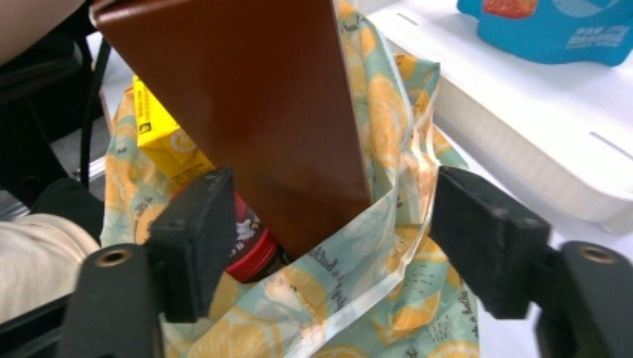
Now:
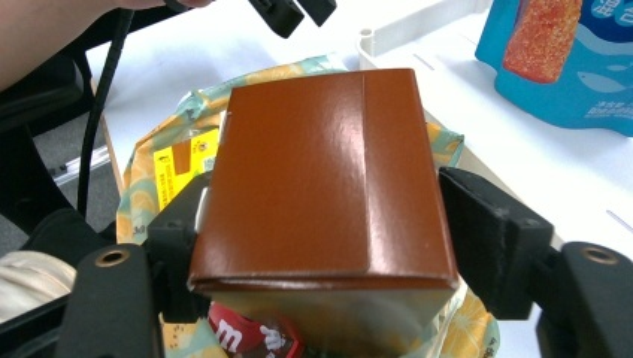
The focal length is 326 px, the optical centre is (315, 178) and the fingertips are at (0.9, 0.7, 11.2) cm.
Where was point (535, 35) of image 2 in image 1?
out of view
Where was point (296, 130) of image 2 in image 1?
out of view
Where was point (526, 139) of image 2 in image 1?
[509, 77]
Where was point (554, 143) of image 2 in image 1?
[539, 80]
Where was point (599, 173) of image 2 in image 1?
[584, 103]
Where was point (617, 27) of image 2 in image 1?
out of view
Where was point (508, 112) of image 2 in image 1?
[492, 57]
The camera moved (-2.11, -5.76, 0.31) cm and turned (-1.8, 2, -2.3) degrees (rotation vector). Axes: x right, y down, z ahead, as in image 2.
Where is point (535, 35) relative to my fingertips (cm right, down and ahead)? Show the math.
Same point in image 1: out of view, so can't triangulate
Depth ≈ 26.0 cm
Right of the camera ≈ 17.7 cm
Down from the camera ≈ -11.6 cm
Offset = (right, down, depth) - fingertips = (17.7, -11.6, 26.0) - (0.9, 0.7, 11.2) = (16.8, -12.3, 14.8) cm
Between the fingers? no
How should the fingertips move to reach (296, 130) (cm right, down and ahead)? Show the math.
Same point in image 1: out of view, so can't triangulate
Depth ≈ 8.5 cm
Right of the camera = (x - centre x) * depth / focal length = (296 - 315) * 8.5 / 326 = -0.5 cm
Down from the camera = (y - centre y) * depth / focal length = (130 - 178) * 8.5 / 326 = -1.3 cm
Offset = (right, down, depth) - fingertips = (-0.5, -1.3, 8.5) - (0.9, 0.7, 11.2) = (-1.4, -2.0, -2.7) cm
Between the fingers? no
